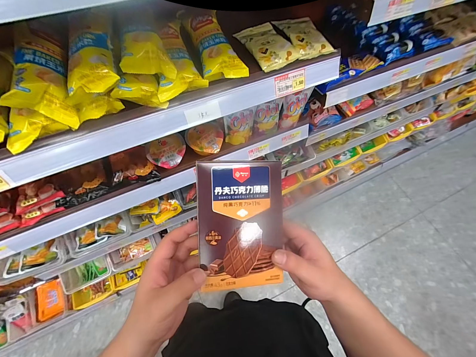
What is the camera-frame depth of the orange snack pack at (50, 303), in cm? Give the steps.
Opposite edges: (50, 280), (50, 319)
Actual span parallel to the image plane ~ 17.5 cm
Span in pixels = 319 - 280 = 39 px
Focal length ~ 220 px
Distance from the camera = focal length * actual span / span in pixels = 220 * 17.5 / 39 = 98.7 cm
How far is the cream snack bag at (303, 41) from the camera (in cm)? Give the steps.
Opposite edges: (271, 22), (334, 51)
Actual span parallel to the image plane ~ 14.7 cm
Span in pixels = sqrt((334 - 271)**2 + (51 - 22)**2) = 69 px
Distance from the camera = focal length * actual span / span in pixels = 220 * 14.7 / 69 = 46.9 cm
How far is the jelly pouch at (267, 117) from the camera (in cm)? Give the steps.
Opposite edges: (282, 98), (255, 136)
Actual span parallel to the image plane ~ 11.8 cm
Span in pixels = sqrt((282 - 255)**2 + (136 - 98)**2) = 47 px
Distance from the camera = focal length * actual span / span in pixels = 220 * 11.8 / 47 = 55.2 cm
